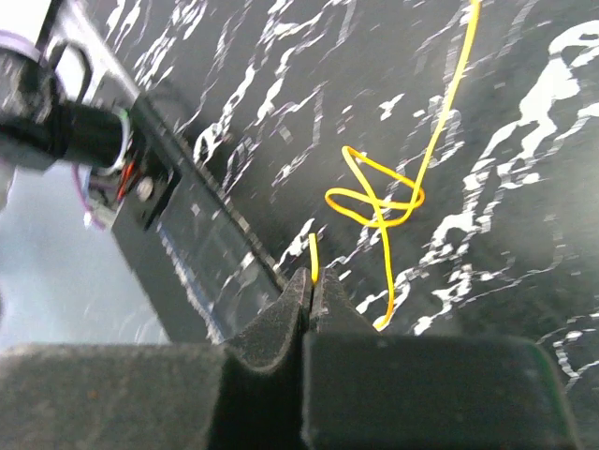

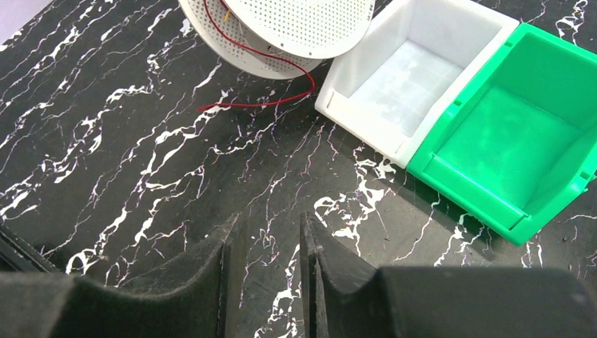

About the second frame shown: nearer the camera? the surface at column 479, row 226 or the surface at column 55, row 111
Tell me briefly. Going with the surface at column 479, row 226.
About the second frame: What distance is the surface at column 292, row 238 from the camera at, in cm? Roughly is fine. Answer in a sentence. I'd estimate 35 centimeters.
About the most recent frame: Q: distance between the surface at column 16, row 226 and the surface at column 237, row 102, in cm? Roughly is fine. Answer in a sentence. My estimate is 30 centimeters.
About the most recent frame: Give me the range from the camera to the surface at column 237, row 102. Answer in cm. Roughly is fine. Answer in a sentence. It's roughly 44 centimeters from the lens.
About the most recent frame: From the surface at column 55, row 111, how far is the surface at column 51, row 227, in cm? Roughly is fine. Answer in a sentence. They're about 17 centimeters apart.
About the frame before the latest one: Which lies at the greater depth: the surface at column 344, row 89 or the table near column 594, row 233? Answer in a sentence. I'd go with the surface at column 344, row 89.
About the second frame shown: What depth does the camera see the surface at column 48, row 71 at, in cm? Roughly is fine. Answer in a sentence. It's roughly 50 centimeters from the lens.
